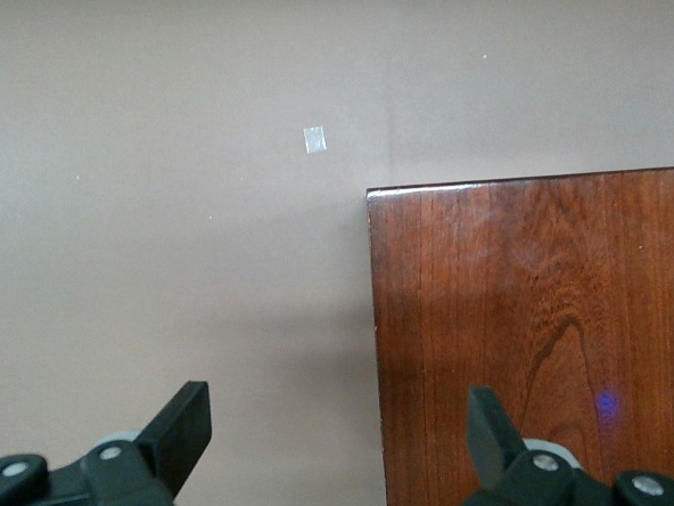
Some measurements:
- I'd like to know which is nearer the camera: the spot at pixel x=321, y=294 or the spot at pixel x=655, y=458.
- the spot at pixel x=655, y=458
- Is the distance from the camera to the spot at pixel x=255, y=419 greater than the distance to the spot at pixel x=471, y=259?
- yes
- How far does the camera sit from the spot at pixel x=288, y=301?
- approximately 57.6 cm
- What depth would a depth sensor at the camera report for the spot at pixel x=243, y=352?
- approximately 58.5 cm
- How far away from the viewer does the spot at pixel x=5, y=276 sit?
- approximately 59.5 cm
